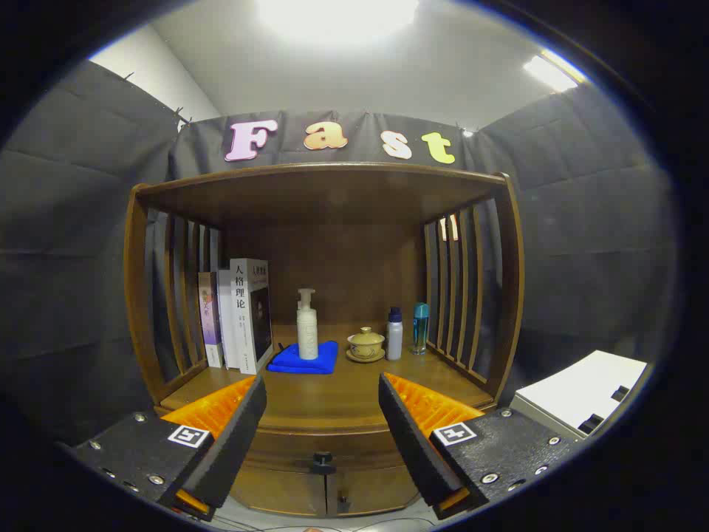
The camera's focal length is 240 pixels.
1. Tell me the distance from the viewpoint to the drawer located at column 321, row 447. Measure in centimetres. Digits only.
23.8
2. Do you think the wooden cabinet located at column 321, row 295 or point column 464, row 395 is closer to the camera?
point column 464, row 395
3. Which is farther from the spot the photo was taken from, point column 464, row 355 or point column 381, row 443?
point column 464, row 355
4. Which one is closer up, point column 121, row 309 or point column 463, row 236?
point column 463, row 236
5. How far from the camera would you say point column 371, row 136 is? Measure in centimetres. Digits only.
112.4
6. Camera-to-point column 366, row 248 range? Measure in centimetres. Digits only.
61.9
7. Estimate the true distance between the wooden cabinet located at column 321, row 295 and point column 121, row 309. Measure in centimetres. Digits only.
77.2
